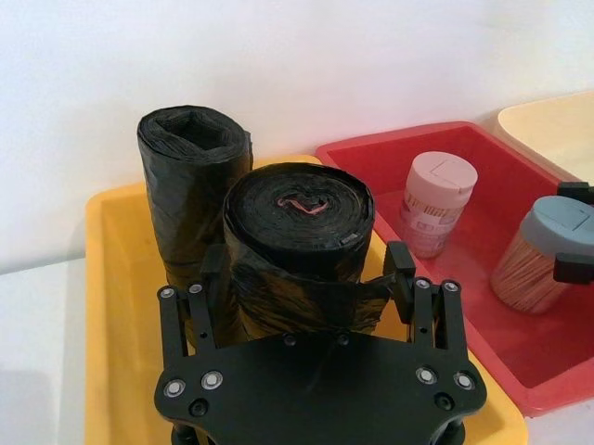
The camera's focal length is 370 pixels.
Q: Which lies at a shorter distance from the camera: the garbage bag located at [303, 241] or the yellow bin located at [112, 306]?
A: the garbage bag
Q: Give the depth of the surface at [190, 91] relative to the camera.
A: 24.4 cm
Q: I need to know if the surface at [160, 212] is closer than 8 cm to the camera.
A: no
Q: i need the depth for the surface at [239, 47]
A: 24.2 cm
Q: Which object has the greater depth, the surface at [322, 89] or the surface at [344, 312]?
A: the surface at [322, 89]
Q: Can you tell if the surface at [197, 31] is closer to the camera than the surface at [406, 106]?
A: yes
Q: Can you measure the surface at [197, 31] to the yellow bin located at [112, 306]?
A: 17.7 cm
